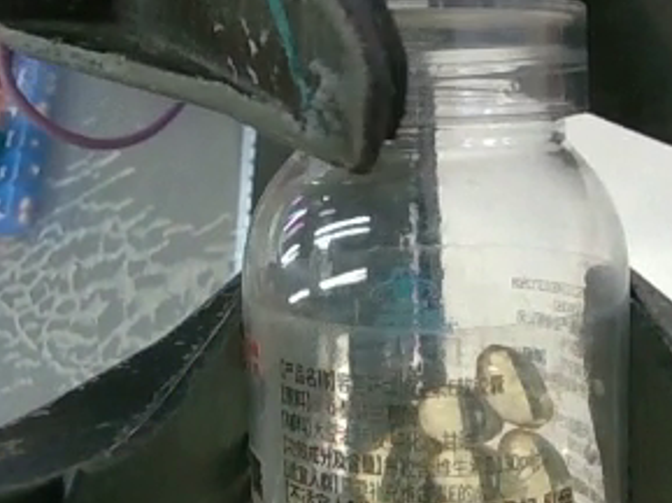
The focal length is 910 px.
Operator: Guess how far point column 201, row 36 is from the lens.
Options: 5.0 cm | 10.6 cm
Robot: 10.6 cm
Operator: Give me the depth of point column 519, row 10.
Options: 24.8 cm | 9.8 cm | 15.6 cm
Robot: 9.8 cm
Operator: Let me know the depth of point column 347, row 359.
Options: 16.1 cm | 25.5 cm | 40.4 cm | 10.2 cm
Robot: 10.2 cm
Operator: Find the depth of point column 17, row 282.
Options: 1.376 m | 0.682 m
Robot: 0.682 m
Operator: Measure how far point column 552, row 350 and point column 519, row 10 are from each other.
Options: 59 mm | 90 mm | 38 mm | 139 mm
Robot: 38 mm
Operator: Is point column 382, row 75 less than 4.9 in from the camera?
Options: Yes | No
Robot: Yes
